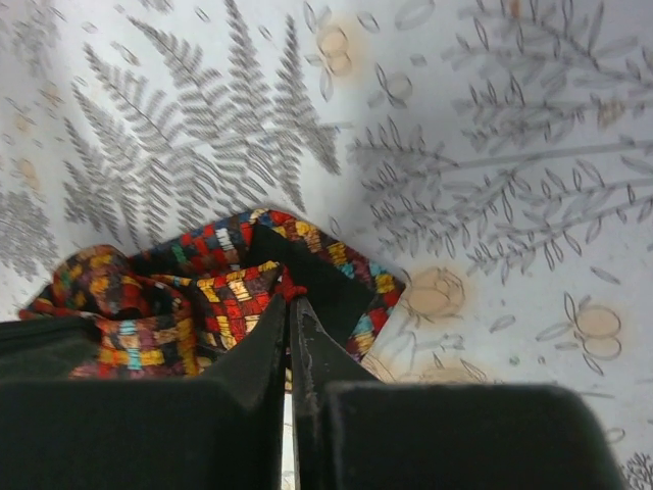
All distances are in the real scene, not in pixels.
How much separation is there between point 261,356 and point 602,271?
0.306 feet

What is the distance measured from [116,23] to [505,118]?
143 millimetres

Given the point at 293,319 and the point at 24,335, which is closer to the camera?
the point at 293,319

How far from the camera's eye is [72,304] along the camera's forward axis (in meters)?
0.174

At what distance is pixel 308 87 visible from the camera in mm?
139

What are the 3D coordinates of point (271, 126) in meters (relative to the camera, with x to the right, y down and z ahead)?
(-0.019, -0.040, 0.149)

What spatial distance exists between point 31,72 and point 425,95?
0.591 feet

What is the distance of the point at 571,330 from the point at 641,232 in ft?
0.106

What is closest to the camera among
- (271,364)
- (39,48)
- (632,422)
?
(271,364)

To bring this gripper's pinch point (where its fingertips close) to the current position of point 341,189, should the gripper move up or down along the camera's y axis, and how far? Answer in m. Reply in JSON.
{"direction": "up", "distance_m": 0.038}

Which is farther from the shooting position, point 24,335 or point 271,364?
point 24,335

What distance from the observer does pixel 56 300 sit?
17.8 centimetres

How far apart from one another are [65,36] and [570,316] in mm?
212

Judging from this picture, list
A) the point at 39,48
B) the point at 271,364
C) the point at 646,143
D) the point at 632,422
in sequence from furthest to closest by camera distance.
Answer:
the point at 39,48 > the point at 632,422 > the point at 646,143 > the point at 271,364

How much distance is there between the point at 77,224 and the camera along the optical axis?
21.4cm

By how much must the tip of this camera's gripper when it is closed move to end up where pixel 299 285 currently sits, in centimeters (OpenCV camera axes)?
(0.2, -0.6, 1.0)

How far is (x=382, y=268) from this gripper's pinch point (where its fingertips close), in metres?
0.033

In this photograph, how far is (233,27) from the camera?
14.3cm

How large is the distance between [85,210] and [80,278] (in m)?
0.050

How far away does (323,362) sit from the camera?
0.285 feet

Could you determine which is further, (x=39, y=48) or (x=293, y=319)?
(x=39, y=48)

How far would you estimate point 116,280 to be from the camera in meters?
0.168

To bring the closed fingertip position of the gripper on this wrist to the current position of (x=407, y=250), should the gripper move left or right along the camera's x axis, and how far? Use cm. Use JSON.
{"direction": "right", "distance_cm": 3.8}

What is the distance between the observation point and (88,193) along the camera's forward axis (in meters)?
0.202

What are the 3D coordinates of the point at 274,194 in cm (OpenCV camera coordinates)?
(-1.9, -1.8, 15.8)

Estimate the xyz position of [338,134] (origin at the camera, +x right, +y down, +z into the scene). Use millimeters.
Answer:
(3, -35, 140)

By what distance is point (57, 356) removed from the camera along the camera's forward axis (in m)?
0.154
